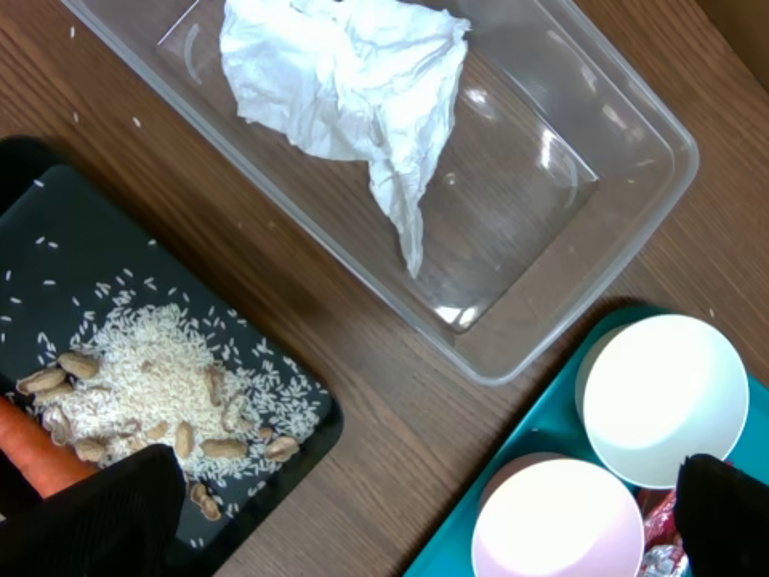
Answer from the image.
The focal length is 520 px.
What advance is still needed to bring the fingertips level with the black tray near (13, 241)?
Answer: 24.5 cm
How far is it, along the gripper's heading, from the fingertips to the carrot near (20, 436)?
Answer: 18.1 cm
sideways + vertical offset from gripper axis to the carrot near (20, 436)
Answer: 26.2 cm left, then 15.5 cm down
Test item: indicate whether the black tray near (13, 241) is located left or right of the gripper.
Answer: left
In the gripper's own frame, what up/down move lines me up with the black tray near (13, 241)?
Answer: 4.7 cm down
